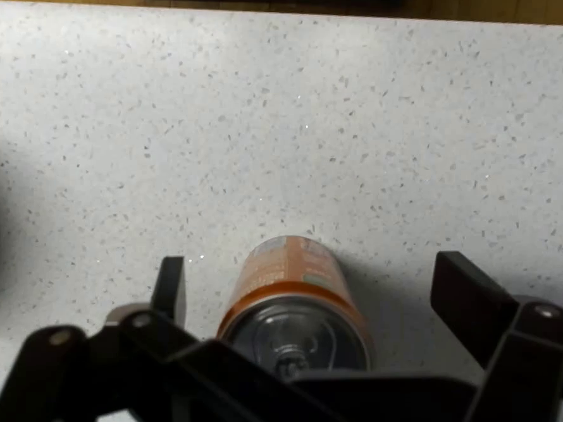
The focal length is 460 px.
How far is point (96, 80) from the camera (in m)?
0.261
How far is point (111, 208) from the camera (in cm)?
27.0
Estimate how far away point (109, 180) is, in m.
0.268
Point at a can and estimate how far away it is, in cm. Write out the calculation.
Pixel: (292, 325)
Endpoints: (226, 313), (352, 300)
Span in the image = sqrt((352 - 226)**2 + (313 - 300)**2) = 127 px
Real span ~ 4.8 cm
Distance from the camera = focal length * real span / span in the image = 460 * 4.8 / 127 = 17.4 cm
